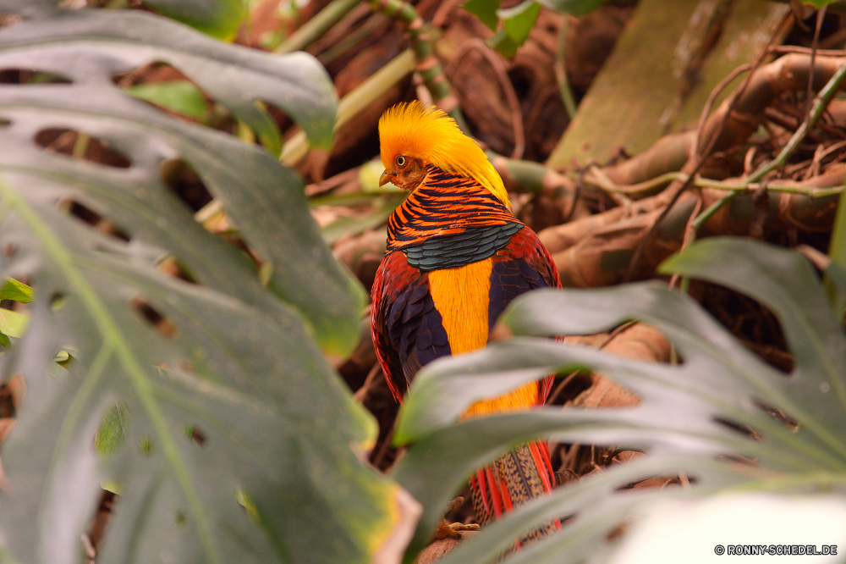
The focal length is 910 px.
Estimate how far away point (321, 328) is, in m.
0.520
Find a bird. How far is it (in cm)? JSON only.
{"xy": [455, 280], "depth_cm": 78.3}
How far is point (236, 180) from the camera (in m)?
0.524
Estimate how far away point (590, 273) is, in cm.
106.7
